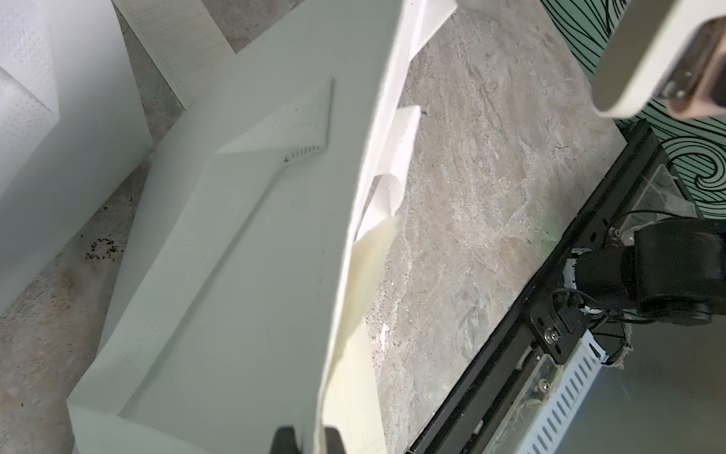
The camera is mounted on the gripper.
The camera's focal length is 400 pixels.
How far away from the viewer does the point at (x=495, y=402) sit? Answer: 438 mm
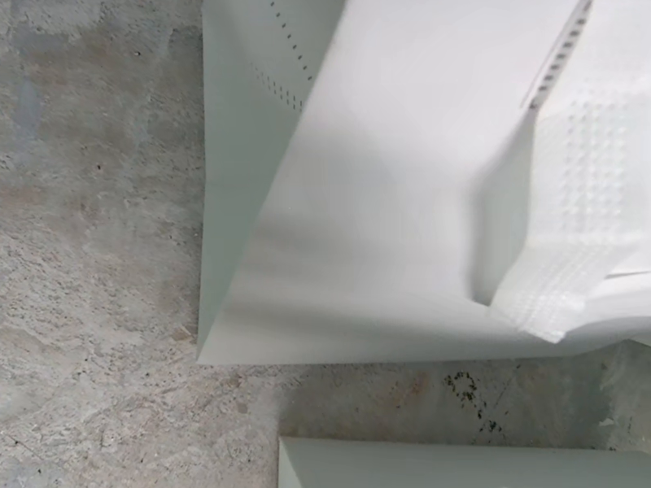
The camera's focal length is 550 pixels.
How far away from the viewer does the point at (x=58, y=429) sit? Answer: 240 mm
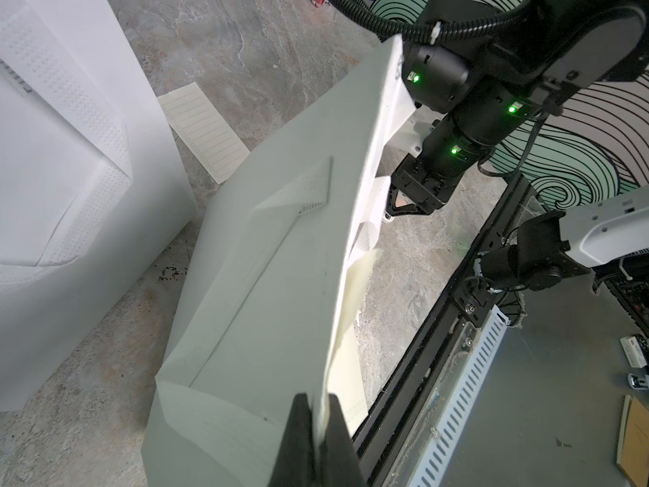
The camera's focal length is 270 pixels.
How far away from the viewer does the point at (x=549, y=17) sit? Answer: 193 mm
